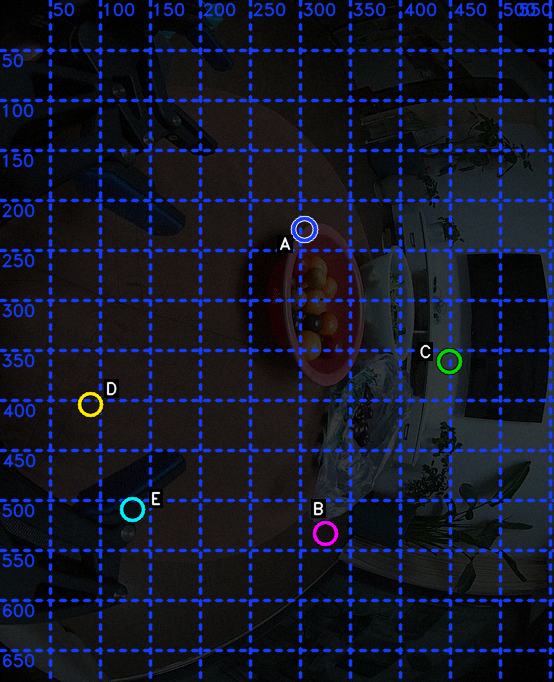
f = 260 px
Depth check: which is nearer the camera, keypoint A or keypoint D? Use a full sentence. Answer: Measured from the camera, the closer of keypoint A and keypoint D is keypoint D.
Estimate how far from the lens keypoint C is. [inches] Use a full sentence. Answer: Seen from the camera, keypoint C lies at a depth of 67.9 inches.
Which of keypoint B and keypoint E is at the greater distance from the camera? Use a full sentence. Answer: For keypoint B versus keypoint E, the deeper object is keypoint B.
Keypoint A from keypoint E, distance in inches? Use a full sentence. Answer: A string stretched from keypoint A to keypoint E would measure 10.7 inches.
